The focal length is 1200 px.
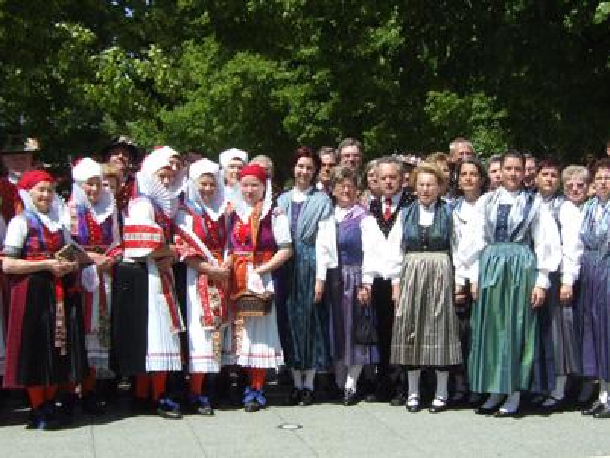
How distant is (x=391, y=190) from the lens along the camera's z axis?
327 inches

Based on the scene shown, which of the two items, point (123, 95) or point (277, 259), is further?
point (123, 95)

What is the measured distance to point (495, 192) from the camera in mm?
8014

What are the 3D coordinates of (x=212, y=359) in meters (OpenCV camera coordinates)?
(-0.61, 0.87, 7.97)

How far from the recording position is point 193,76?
28.6 meters

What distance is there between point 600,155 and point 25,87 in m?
6.89

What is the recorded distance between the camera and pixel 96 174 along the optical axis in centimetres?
770

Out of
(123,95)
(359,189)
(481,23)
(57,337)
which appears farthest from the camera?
(481,23)

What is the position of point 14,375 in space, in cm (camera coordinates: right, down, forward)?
(-177, 89, 735)

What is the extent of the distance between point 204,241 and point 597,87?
8040 mm

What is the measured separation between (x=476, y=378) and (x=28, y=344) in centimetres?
291

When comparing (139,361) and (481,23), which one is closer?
(139,361)

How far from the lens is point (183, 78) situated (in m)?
13.7

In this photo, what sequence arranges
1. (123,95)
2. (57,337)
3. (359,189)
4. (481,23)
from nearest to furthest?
(57,337) < (359,189) < (123,95) < (481,23)

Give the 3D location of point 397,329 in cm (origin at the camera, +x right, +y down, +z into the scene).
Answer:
(63, 68, 814)

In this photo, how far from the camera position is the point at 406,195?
331 inches

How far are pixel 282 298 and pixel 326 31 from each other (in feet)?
28.4

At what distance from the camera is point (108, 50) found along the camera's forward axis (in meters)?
12.8

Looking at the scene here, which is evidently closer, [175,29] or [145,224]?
[145,224]

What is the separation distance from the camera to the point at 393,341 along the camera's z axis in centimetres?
820

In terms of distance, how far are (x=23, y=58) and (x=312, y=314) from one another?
17.1ft

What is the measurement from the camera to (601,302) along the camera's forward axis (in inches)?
312

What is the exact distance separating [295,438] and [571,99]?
8.38 meters
